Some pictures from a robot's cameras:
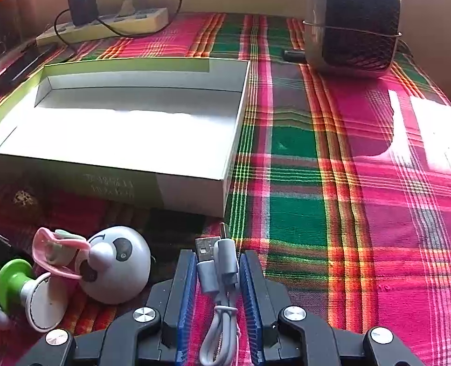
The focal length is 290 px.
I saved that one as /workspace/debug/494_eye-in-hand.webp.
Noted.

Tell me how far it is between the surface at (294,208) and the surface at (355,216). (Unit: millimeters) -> 43 mm
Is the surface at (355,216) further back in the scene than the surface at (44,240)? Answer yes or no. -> Yes
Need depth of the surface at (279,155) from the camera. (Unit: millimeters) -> 215 mm
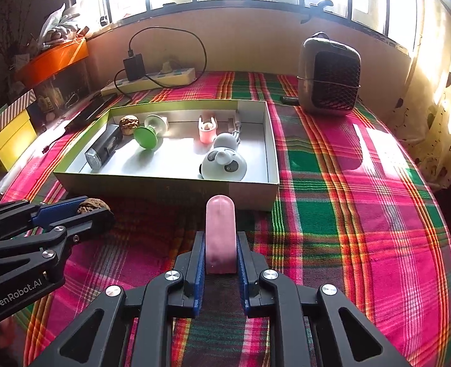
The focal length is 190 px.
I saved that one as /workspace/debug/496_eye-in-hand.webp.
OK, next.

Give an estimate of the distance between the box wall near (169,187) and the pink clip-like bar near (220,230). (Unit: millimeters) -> 64 mm
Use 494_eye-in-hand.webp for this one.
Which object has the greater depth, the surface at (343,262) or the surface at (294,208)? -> The surface at (294,208)
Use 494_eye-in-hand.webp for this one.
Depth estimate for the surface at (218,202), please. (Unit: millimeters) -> 166 mm
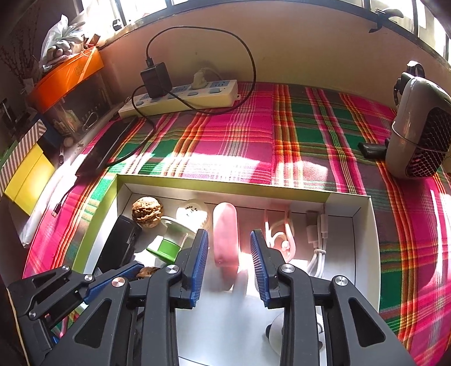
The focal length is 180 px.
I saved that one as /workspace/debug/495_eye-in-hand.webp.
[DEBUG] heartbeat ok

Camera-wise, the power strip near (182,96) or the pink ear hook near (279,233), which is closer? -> The pink ear hook
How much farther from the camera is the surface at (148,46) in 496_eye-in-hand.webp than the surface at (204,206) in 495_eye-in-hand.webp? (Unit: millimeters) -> 285 mm
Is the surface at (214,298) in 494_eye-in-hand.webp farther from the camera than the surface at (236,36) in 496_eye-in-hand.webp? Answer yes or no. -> No
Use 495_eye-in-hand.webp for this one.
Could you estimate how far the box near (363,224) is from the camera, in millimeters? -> 111 mm
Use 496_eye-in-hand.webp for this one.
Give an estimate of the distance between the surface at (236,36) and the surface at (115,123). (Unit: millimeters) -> 382 mm
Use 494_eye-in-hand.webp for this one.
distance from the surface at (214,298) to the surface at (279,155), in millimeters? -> 133 mm
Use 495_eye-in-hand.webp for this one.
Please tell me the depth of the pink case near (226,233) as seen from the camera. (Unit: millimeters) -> 123 mm
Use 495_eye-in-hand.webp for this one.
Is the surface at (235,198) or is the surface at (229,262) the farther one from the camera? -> The surface at (235,198)
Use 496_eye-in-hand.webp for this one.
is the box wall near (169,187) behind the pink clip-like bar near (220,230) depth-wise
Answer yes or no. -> Yes
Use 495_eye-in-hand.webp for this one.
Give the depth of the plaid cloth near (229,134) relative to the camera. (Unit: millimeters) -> 237 mm
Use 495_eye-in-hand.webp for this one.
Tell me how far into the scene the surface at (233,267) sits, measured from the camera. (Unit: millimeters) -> 119 mm
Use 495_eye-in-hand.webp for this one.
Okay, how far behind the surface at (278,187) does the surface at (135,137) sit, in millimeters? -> 153 mm
